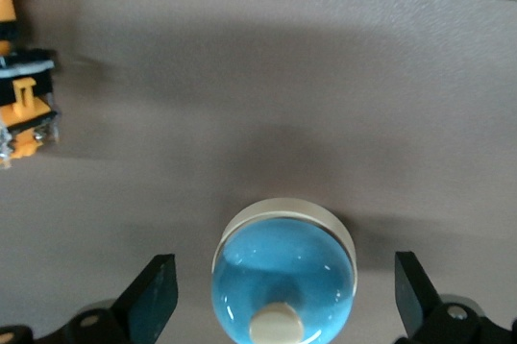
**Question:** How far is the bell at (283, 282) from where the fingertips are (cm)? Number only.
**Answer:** 2.7

